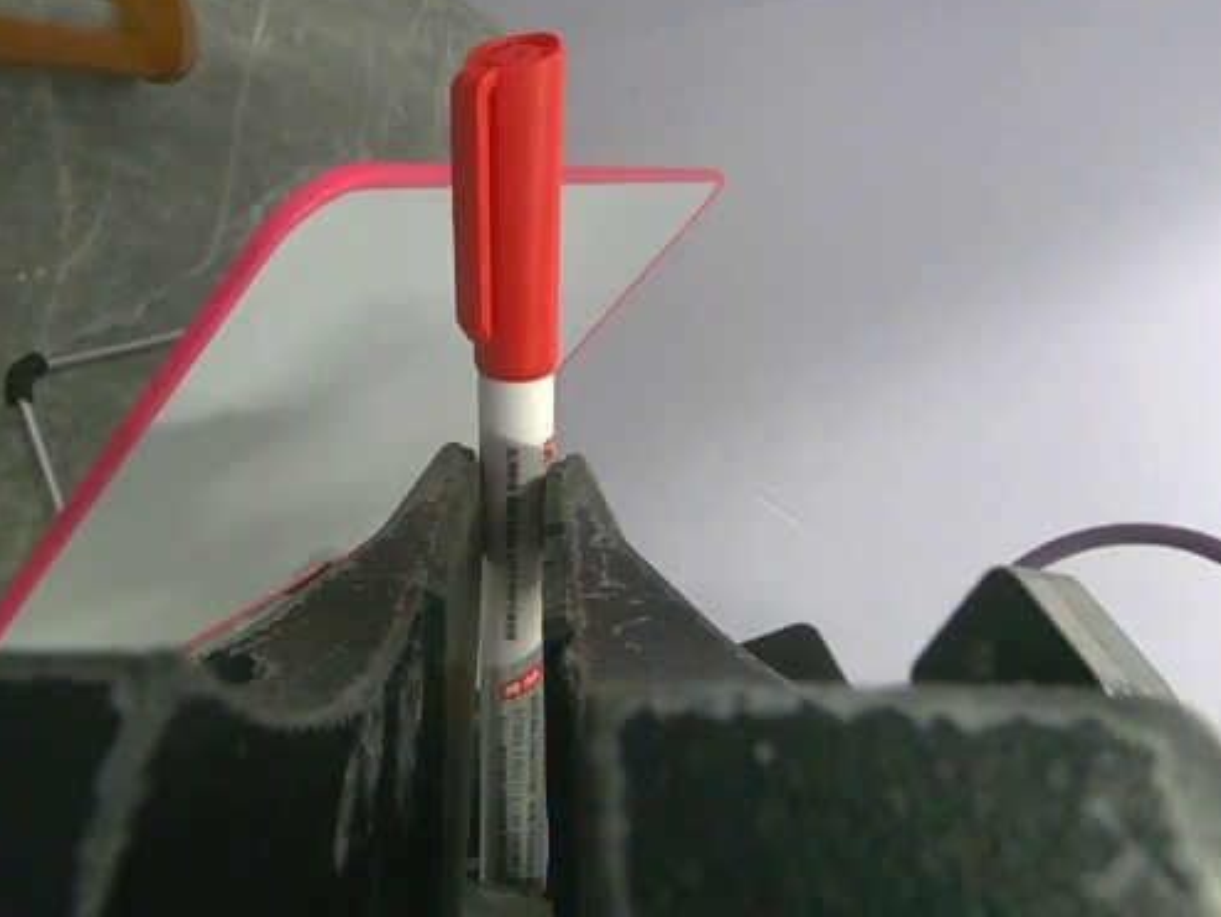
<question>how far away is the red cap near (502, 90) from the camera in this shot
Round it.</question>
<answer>The depth is 0.12 meters.</answer>
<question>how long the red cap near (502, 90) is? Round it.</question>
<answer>Roughly 0.04 meters at its longest.</answer>
